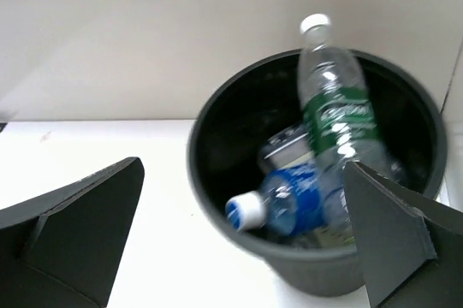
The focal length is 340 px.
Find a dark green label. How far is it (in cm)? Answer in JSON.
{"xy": [338, 116], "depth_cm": 29.8}
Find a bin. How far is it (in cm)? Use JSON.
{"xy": [254, 105], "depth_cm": 42.3}
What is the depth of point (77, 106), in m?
0.77
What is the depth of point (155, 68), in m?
0.63
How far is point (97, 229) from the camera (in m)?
0.11
